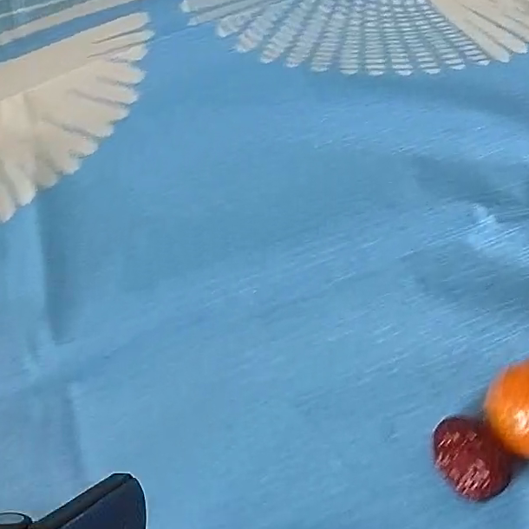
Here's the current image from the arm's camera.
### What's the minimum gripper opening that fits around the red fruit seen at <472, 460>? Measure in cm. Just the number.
2

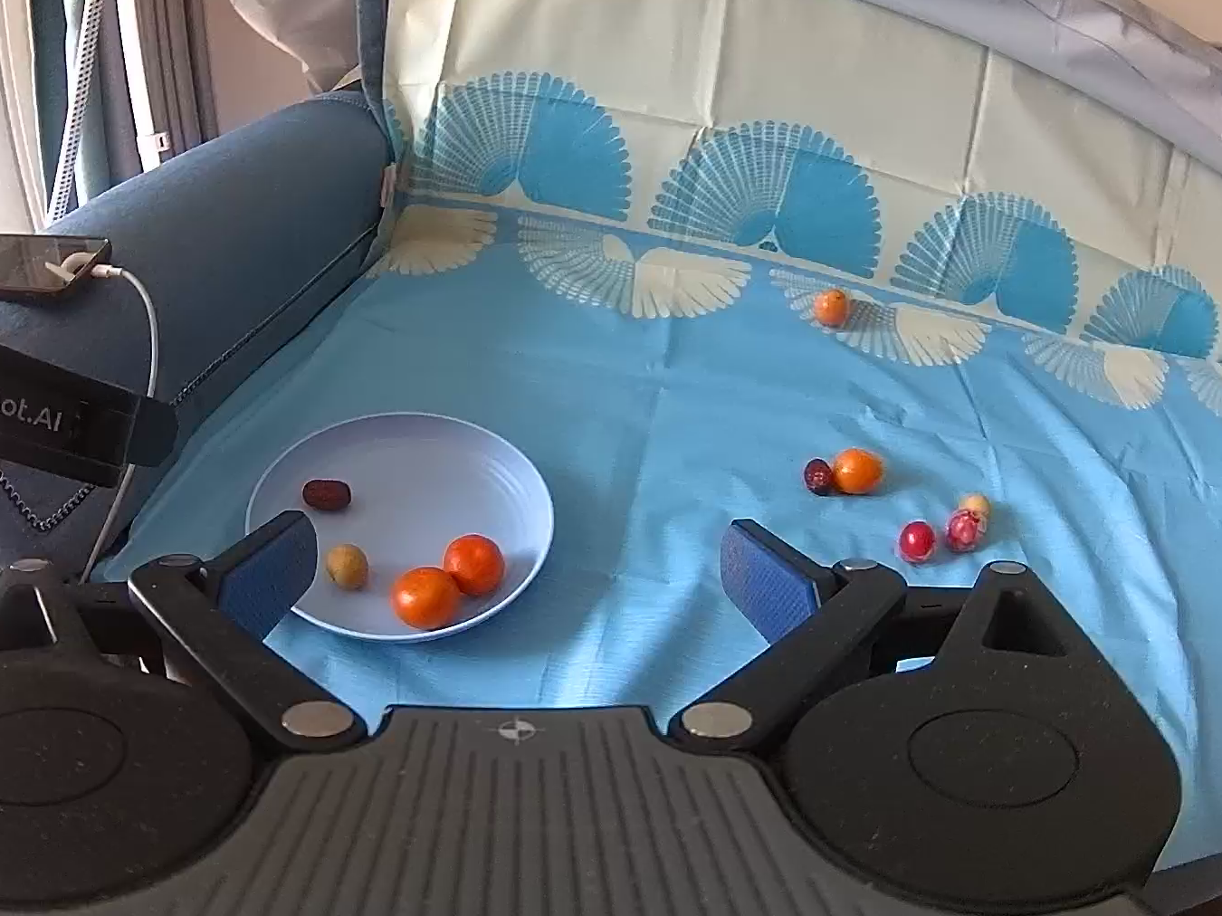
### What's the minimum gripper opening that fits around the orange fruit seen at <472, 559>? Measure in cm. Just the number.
3

